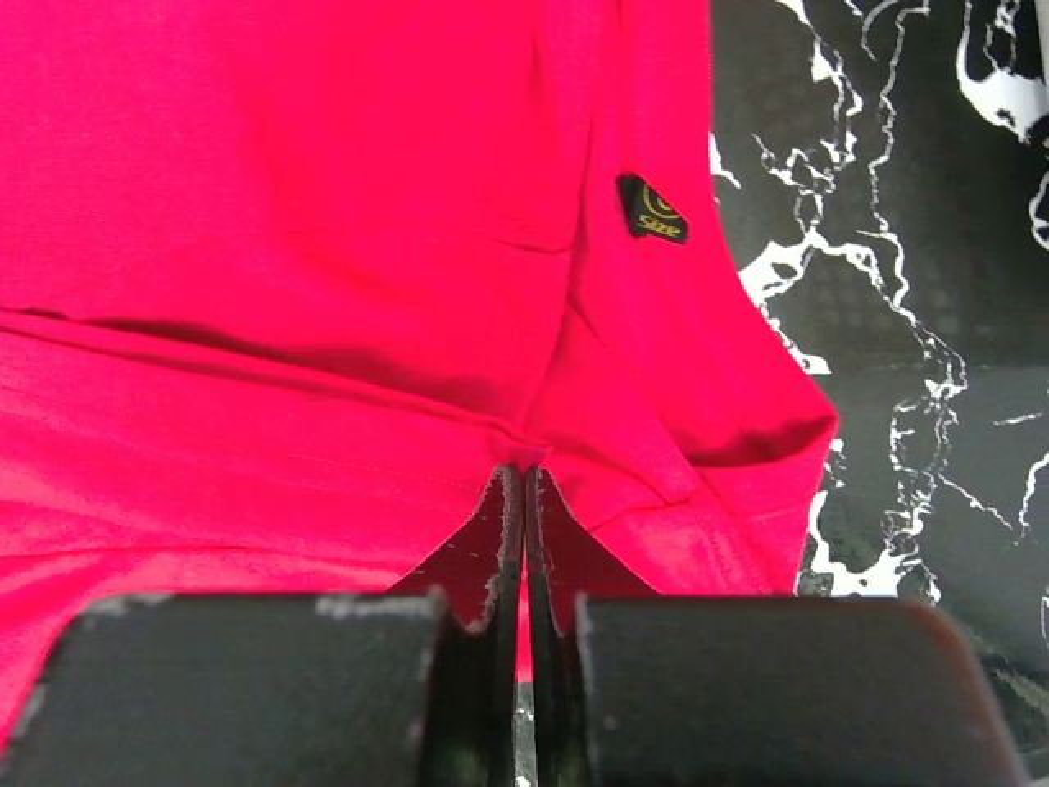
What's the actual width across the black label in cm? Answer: roughly 1.2 cm
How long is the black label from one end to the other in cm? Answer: roughly 2.0 cm
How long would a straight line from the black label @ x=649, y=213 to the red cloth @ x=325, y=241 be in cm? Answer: roughly 8.0 cm
